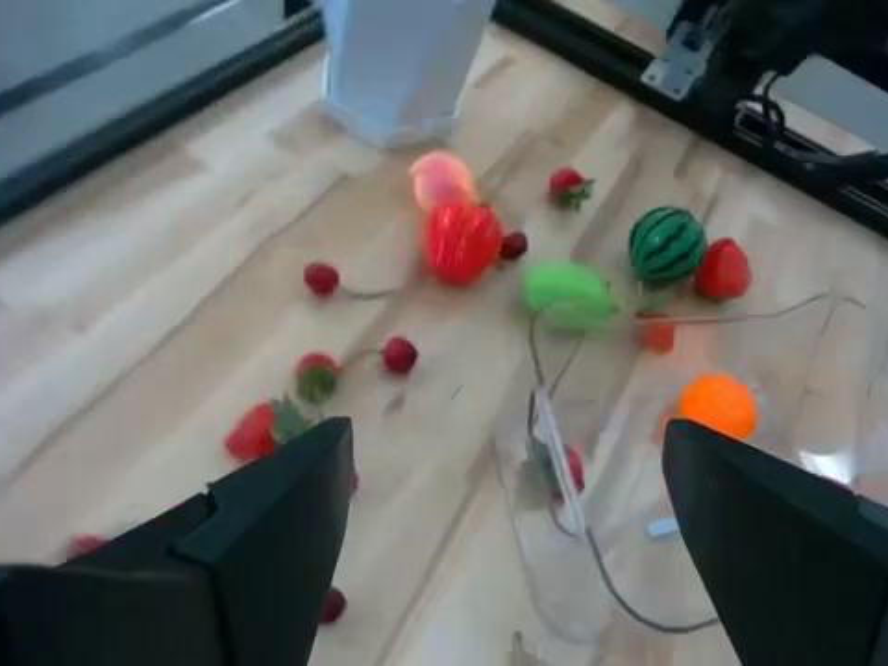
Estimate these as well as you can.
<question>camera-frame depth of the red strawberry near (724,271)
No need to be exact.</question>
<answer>0.49 meters or so.</answer>
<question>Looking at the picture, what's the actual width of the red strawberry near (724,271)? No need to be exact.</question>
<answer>Best guess: 0.04 meters.</answer>
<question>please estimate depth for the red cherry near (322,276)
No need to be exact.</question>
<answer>The depth is 0.40 meters.</answer>
